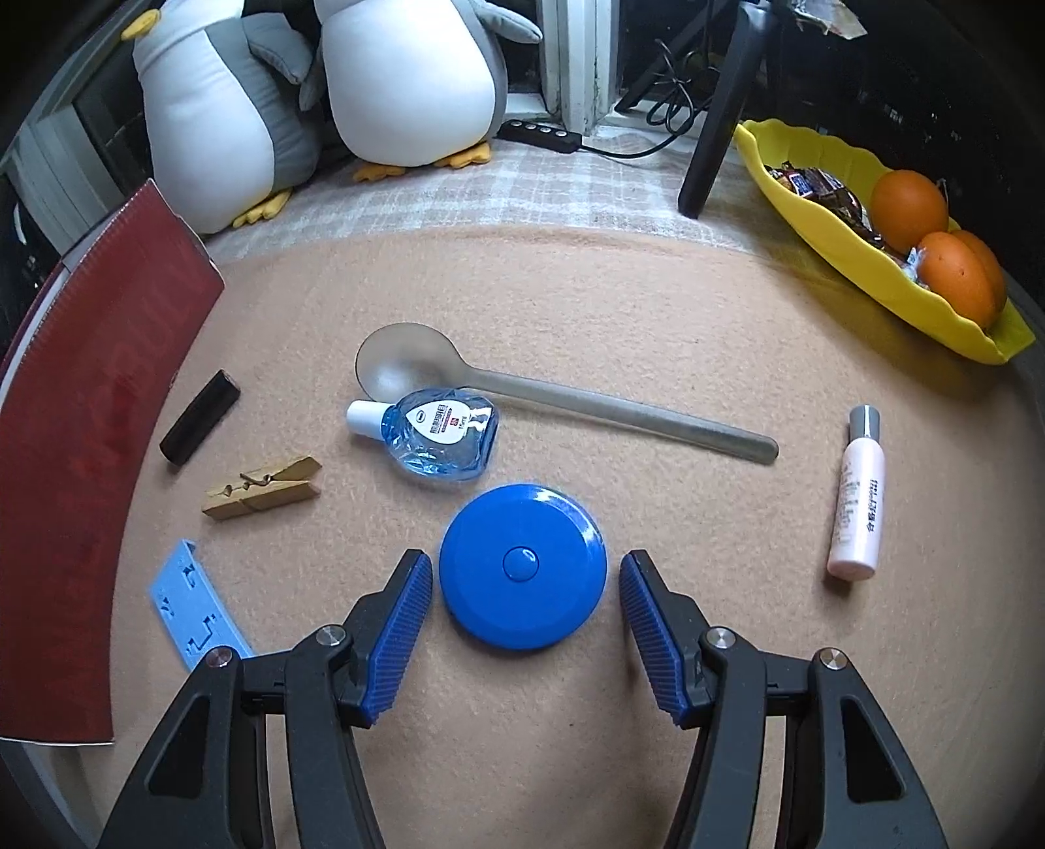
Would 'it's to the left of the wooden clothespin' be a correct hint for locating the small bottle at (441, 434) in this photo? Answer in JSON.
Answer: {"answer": "no"}
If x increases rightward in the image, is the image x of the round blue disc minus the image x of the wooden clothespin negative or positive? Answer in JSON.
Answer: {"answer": "positive"}
